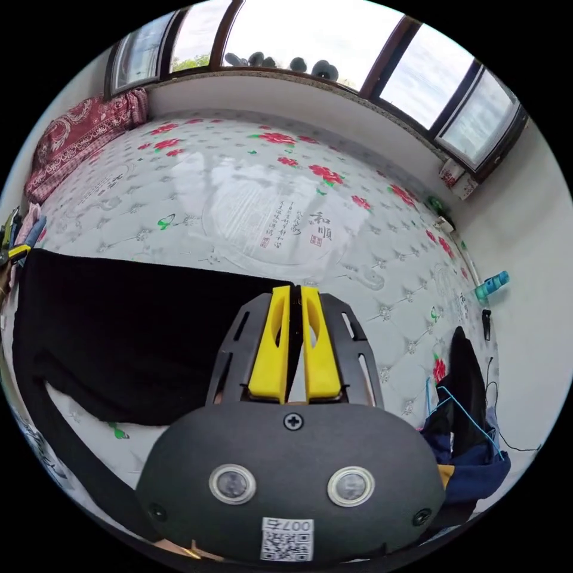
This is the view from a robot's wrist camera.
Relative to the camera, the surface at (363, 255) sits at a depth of 44 centimetres.
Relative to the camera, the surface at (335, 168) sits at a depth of 67 centimetres.
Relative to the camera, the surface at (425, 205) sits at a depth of 92 centimetres.
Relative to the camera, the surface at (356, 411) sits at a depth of 5 centimetres.
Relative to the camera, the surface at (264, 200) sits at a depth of 44 centimetres.
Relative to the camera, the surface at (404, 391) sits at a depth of 30 centimetres.
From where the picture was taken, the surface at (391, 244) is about 51 centimetres away.
